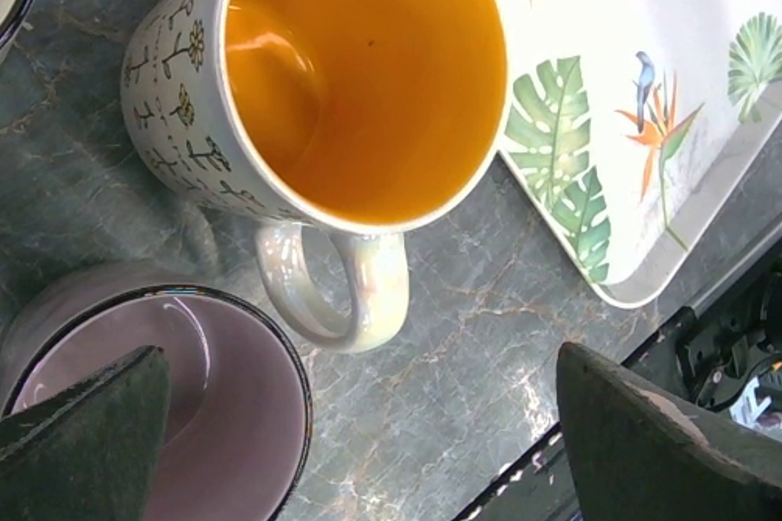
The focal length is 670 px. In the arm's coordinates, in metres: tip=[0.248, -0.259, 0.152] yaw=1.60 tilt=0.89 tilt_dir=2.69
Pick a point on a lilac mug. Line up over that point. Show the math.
Lilac mug: pixel (190, 322)
Spot straight below the gripper: (266, 319)
Error right in the picture ≈ -0.001 m
Error up in the picture ≈ -0.014 m
Picture right, in the arm's axes = (cos(yaw), sin(yaw)) = (cos(1.60), sin(1.60)) = (-0.029, 1.000)
Picture up, in the arm's axes = (-sin(yaw), cos(yaw)) = (-1.000, -0.029)
Move = error right · picture right + error up · picture up = -0.001 · (-0.029, 1.000) + (-0.014) · (-1.000, -0.029) = (0.014, -0.001) m
New position = tip + move = (0.248, -0.259) + (0.014, -0.001) = (0.262, -0.260) m
Length of the move = √(0.014² + (-0.001)²) = 0.014 m
Already lined up (within 0.02 m)? 0.014 < 0.02, so yes
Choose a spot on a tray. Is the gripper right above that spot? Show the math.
Tray: pixel (680, 0)
Spot straight below the gripper: (266, 319)
Error right in the picture ≈ 0.287 m
Error up in the picture ≈ 0.147 m
Picture right, in the arm's axes = (cos(yaw), sin(yaw)) = (cos(1.60), sin(1.60)) = (-0.029, 1.000)
Picture up, in the arm's axes = (-sin(yaw), cos(yaw)) = (-1.000, -0.029)
Move = error right · picture right + error up · picture up = 0.287 · (-0.029, 1.000) + 0.147 · (-1.000, -0.029) = (-0.155, 0.283) m
New position = tip + move = (0.248, -0.259) + (-0.155, 0.283) = (0.093, 0.024) m
Length of the move = √((-0.155)² + 0.283²) = 0.323 m
Lined up (within 0.02 m)? 0.323 ≥ 0.02, so no
